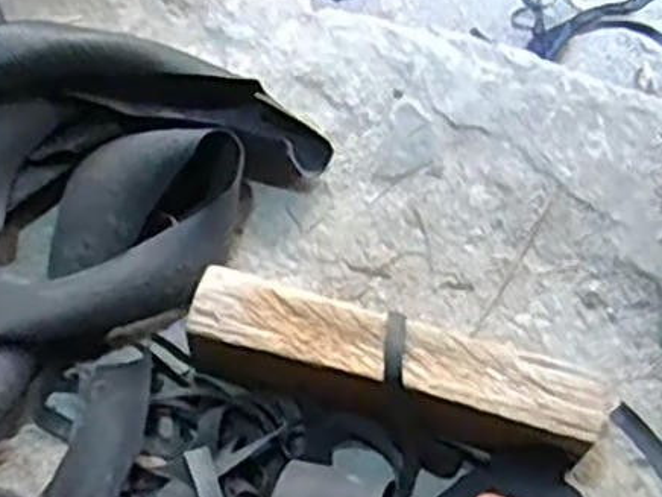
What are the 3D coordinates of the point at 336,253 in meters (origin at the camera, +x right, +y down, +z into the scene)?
(0.005, 0.004, 0.835)

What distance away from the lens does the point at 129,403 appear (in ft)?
2.39

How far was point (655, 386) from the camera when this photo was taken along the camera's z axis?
768 millimetres

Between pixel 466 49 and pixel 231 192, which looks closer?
pixel 231 192

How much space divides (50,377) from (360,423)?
9.83 inches

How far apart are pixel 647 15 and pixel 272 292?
98.9 cm

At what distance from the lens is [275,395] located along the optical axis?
29.29 inches

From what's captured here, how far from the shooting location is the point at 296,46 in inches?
37.24

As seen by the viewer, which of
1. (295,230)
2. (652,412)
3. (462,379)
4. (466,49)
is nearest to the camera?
(462,379)

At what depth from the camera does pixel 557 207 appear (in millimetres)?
854

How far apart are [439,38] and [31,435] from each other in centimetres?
53.1

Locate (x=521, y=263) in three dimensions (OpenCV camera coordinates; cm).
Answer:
(16.5, 1.3, 82.4)

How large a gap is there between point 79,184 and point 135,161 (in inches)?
1.94

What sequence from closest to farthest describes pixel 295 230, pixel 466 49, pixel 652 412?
pixel 652 412, pixel 295 230, pixel 466 49

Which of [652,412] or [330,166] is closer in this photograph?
[652,412]

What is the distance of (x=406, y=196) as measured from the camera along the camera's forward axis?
860 millimetres

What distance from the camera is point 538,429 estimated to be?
669 millimetres

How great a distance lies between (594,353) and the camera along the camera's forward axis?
79.2cm

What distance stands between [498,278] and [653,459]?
7.59 inches

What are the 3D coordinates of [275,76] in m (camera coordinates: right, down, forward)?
(-0.053, -0.166, 0.927)

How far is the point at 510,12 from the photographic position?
142.7cm

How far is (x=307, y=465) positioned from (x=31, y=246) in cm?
32.5
